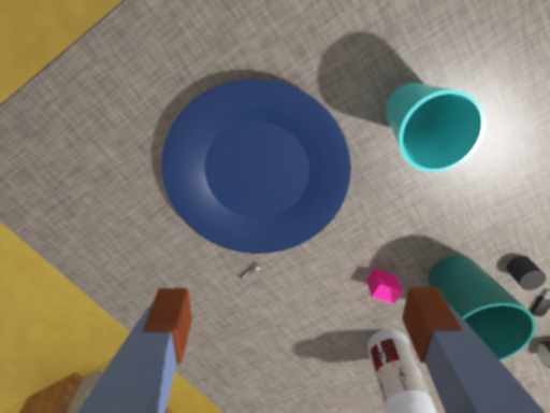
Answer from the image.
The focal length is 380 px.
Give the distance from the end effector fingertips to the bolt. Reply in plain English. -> The separation between the fingertips and the bolt measures 333 millimetres.
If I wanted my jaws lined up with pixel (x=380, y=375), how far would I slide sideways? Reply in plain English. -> The side-to-side move that centers the gripper on pixel (x=380, y=375) is 126 millimetres right.
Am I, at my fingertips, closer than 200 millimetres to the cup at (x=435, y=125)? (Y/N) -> N
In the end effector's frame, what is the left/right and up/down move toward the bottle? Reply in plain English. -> For the TCP to aim directly at the bottle, the required in-plane correction is 142 millimetres right and 300 millimetres down.
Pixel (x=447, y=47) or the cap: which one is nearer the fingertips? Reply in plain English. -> When pixel (x=447, y=47) and the cap are compared by distance to the fingertips, the closer is pixel (x=447, y=47).
